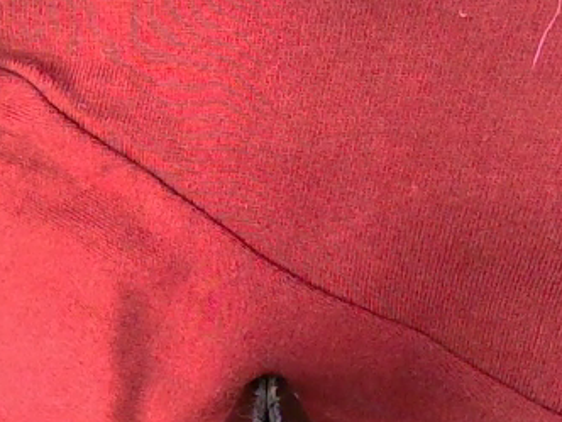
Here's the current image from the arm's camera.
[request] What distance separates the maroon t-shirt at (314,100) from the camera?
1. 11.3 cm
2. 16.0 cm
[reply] 1. 11.3 cm
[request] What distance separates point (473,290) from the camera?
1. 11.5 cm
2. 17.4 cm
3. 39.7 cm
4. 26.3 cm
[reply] 1. 11.5 cm
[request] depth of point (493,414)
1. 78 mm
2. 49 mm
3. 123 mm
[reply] 3. 123 mm
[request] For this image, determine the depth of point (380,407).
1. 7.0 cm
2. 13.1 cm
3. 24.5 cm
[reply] 2. 13.1 cm
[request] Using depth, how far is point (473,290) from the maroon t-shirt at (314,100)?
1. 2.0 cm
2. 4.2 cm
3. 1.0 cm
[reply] 2. 4.2 cm
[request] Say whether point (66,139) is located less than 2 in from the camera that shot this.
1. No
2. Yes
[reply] 1. No
